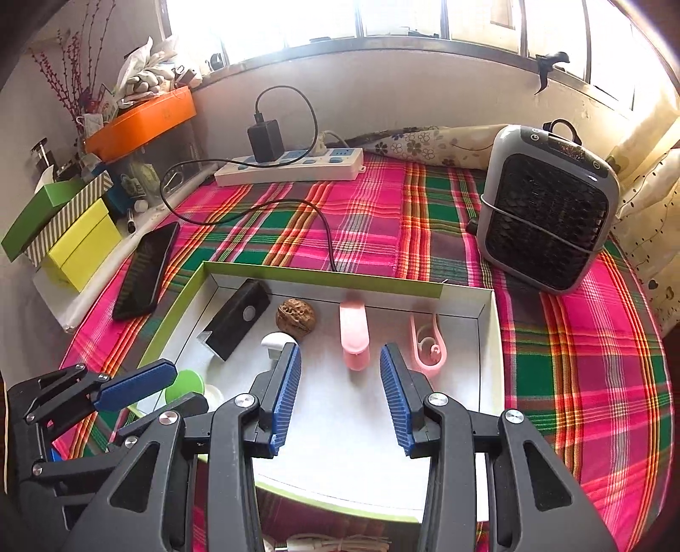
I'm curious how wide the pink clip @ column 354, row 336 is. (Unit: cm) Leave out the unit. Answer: 1.8
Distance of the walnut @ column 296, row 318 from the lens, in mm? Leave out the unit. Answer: 179
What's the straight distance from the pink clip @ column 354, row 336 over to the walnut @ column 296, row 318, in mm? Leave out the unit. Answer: 44
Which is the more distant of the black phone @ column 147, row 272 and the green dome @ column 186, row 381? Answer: black phone
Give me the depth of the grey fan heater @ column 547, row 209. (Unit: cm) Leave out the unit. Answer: 14.4
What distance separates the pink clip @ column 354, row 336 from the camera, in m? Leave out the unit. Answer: 0.162
